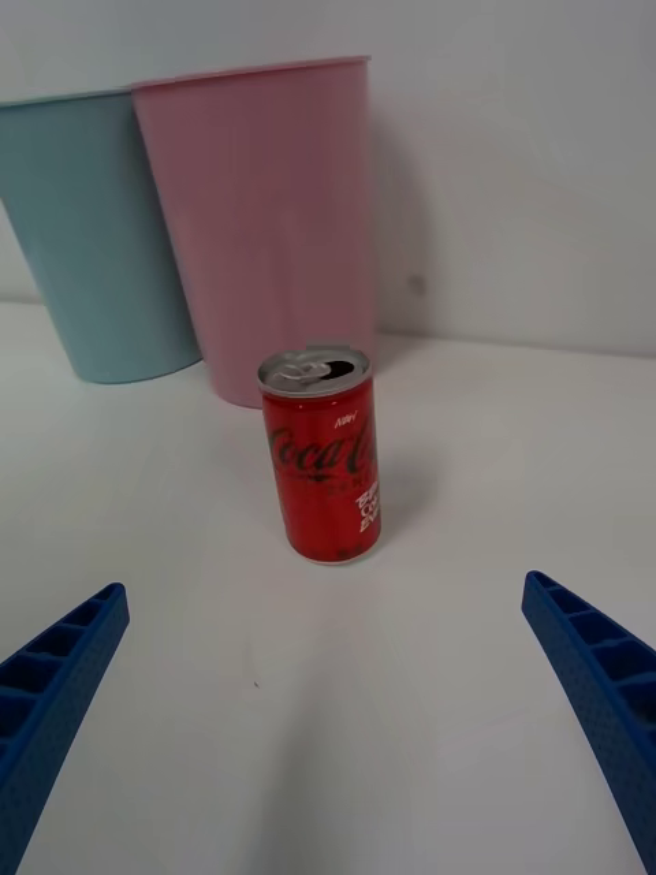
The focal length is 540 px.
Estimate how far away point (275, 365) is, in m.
0.250
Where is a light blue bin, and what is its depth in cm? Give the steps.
Pixel: (96, 234)
Opposite edges: (53, 99), (128, 381)
Apparent size = √((128 - 53)² + (381 - 99)²) = 292 px
True size ≈ 21.9 cm
Depth = focal length × true size / apparent size = 540 × 21.9 / 292 = 40.5 cm
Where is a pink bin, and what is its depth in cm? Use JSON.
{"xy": [261, 226], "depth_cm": 34.7}
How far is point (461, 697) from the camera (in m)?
0.213
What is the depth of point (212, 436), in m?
0.396
